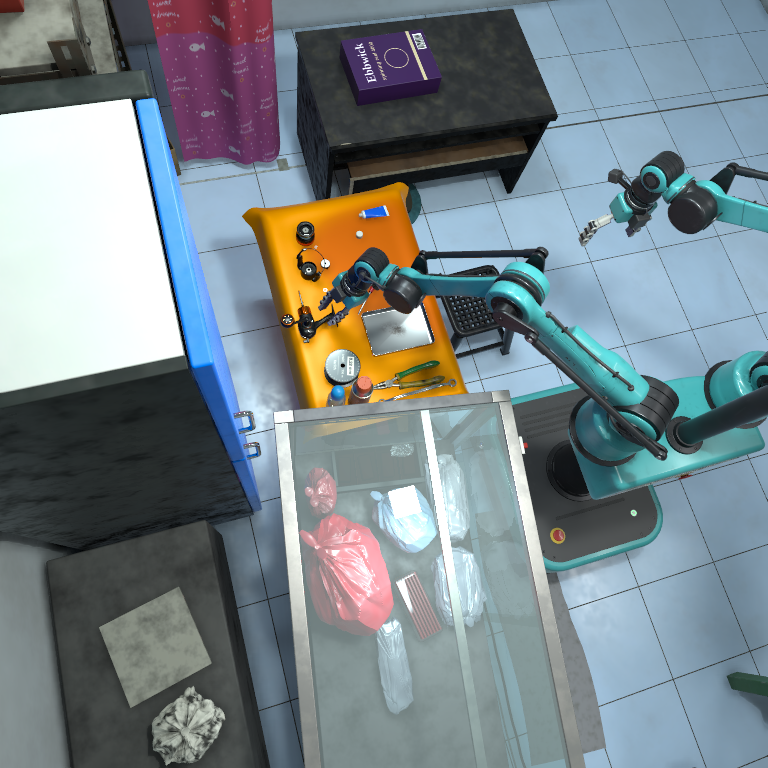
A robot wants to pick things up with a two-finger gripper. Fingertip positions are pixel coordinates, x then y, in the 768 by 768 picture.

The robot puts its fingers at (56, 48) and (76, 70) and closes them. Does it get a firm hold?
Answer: Yes

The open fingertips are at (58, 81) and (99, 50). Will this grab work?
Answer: No

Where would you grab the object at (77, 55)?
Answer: [[49, 63], [90, 55]]

